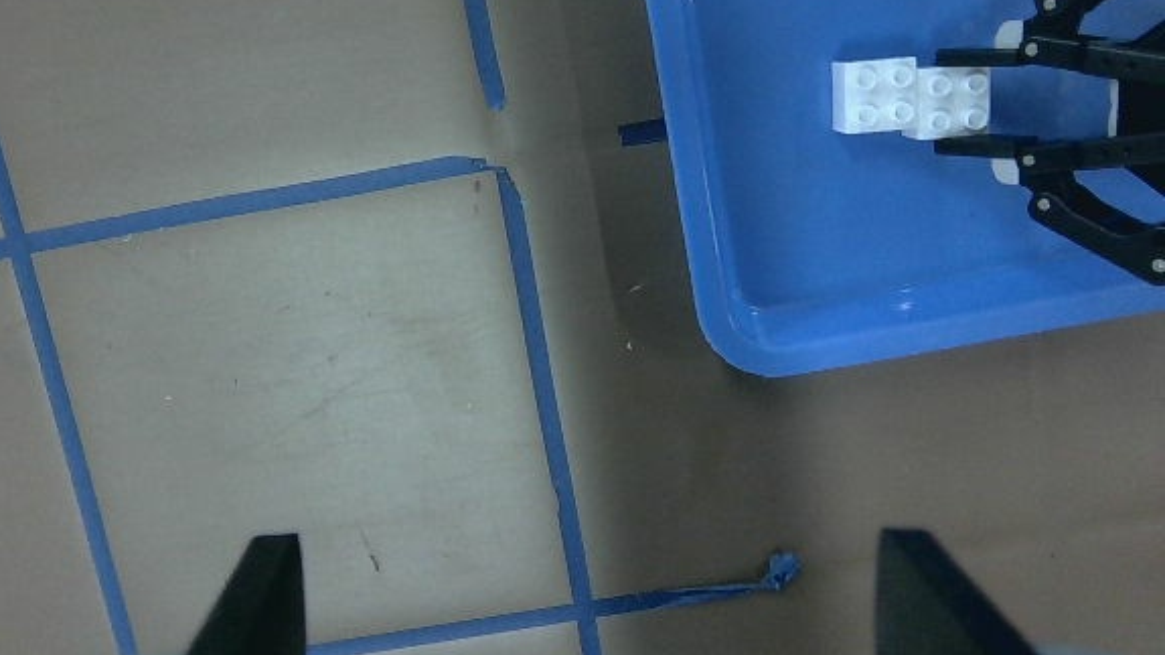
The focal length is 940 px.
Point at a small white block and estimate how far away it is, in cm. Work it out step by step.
Location: (874, 90)
Opposite edges: (834, 96), (917, 94)
Span in the image = sqrt((917 - 834)^2 + (96 - 94)^2) = 83 px
Real span ≈ 3.6 cm
Depth = focal length * real span / span in the image = 940 * 3.6 / 83 = 40.8 cm
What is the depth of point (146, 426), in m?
0.470
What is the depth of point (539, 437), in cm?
47.0
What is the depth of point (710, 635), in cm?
48.7
